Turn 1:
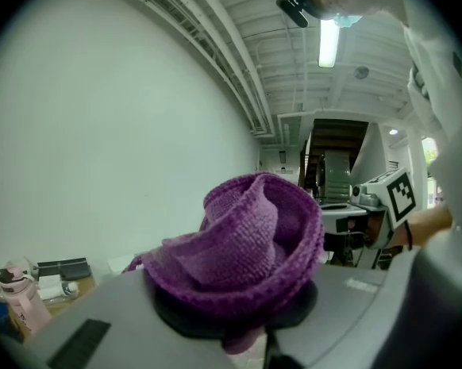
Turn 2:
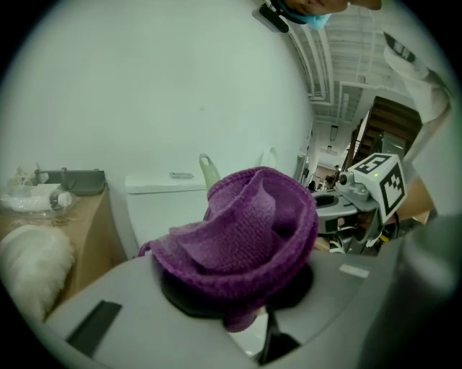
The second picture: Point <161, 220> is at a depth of 33.3cm.
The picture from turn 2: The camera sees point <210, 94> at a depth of 51.1cm.
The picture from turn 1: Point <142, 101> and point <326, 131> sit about 335.7cm from each other.
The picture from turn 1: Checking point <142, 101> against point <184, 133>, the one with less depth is point <142, 101>.
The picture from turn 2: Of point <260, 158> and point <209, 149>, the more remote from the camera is point <260, 158>.
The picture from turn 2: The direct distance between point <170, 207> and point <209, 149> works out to 42.0cm.
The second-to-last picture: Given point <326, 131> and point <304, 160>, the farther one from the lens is point <304, 160>.
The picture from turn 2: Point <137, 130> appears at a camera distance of 34.5cm.
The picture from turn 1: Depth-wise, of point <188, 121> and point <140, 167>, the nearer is point <140, 167>.
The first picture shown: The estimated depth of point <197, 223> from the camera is 123.4cm.
